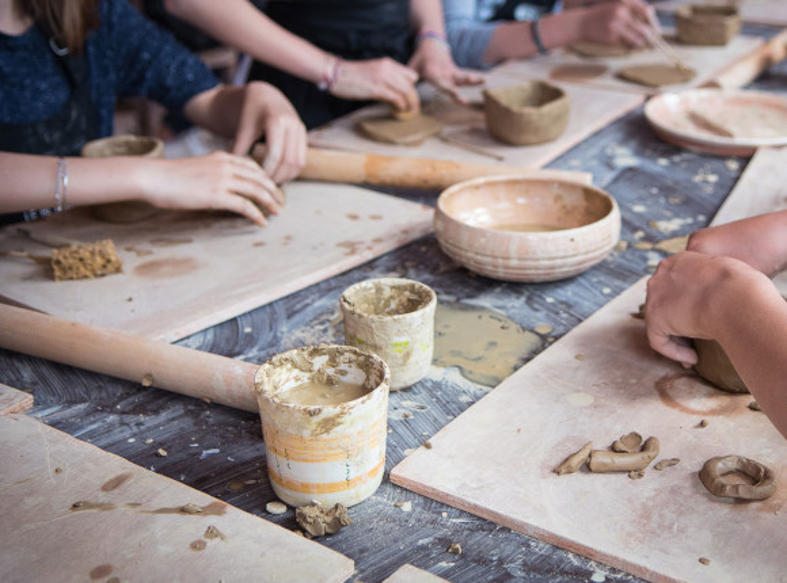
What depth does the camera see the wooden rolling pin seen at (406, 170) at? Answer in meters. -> Somewhere near 1.307 m.
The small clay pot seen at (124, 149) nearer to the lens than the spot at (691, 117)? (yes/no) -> Yes.
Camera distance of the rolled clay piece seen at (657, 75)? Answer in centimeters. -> 164.0 cm, roughly.
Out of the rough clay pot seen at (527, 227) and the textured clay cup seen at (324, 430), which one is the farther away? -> The rough clay pot.
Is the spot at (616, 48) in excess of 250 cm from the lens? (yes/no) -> No.
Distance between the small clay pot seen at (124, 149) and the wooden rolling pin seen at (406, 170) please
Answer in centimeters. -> 30.0 cm or so.
